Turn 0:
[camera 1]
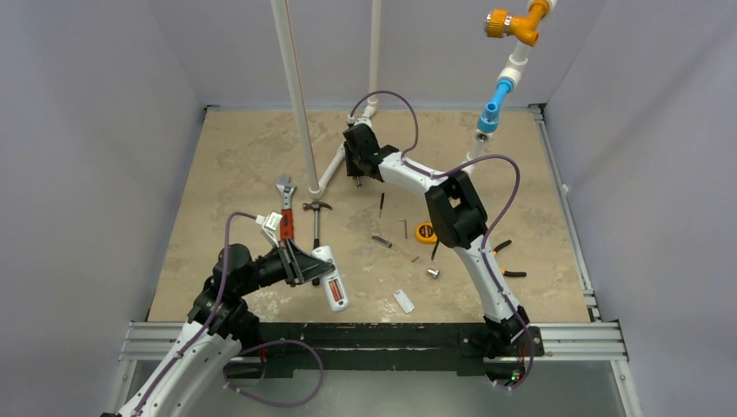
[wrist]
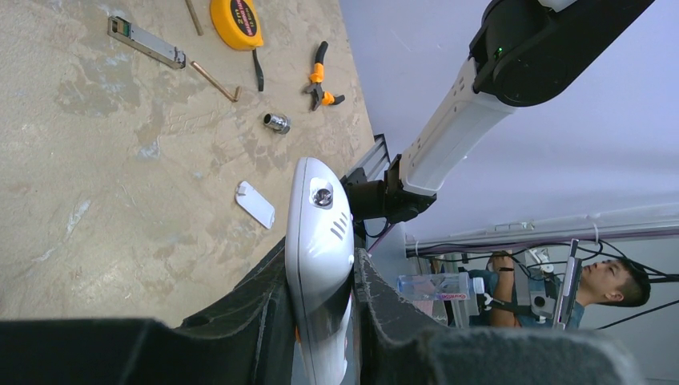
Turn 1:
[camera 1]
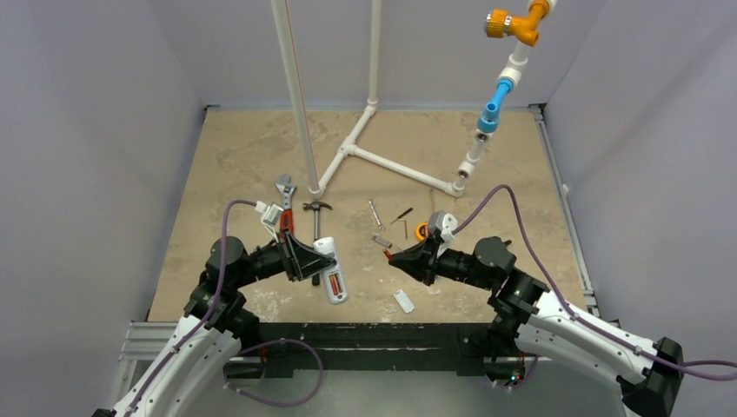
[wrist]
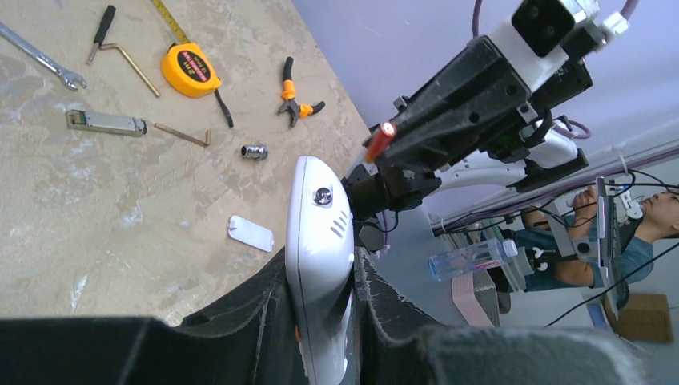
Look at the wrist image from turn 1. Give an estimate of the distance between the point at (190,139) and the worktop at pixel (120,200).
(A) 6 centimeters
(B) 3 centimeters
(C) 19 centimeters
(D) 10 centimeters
D
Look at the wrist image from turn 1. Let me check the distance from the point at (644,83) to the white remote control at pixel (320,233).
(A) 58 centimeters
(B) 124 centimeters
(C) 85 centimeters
C
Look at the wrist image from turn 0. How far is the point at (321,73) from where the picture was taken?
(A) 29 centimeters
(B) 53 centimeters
B
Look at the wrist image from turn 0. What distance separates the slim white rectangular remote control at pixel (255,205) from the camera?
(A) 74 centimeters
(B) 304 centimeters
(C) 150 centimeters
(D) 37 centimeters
D
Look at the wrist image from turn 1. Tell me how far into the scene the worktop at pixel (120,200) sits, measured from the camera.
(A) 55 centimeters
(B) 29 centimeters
B
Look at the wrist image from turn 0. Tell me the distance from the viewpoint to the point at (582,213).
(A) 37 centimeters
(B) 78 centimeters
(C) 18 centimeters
B
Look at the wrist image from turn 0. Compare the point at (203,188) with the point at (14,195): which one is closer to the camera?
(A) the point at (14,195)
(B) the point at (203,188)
A
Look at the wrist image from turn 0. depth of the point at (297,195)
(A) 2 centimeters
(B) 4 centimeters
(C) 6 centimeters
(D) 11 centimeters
D
